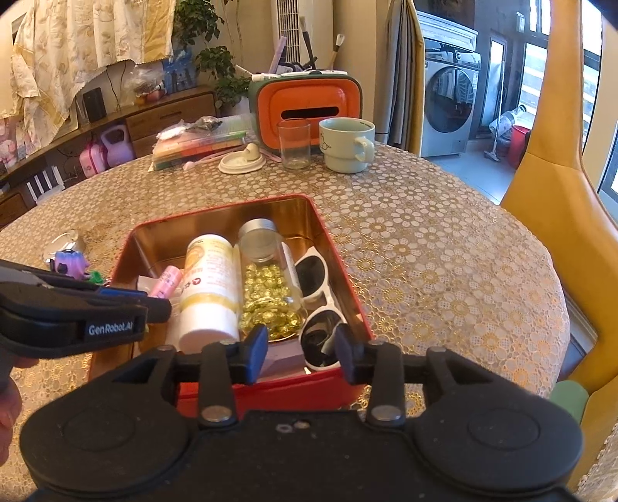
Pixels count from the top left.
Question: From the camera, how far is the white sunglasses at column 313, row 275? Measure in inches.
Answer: Its depth is about 9.3 in.

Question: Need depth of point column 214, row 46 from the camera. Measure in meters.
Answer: Somewhere near 1.285 m.

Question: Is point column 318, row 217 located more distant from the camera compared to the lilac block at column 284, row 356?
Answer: Yes.

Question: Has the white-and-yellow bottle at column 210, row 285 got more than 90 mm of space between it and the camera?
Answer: Yes.

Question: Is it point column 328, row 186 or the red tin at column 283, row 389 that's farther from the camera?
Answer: Point column 328, row 186, it's more distant.

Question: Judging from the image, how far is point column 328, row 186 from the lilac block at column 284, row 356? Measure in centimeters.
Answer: It's about 28.9 cm.

